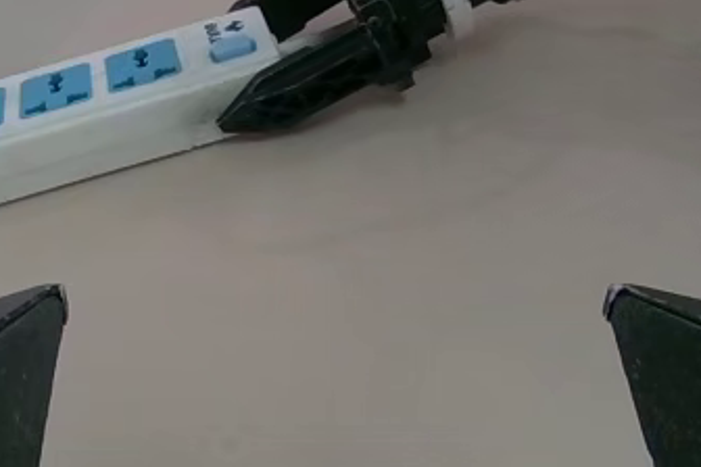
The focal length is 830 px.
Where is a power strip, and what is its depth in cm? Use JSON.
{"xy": [124, 105], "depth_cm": 36.9}
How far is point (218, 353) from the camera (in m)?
0.311
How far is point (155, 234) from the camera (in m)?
0.365
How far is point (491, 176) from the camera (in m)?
0.344
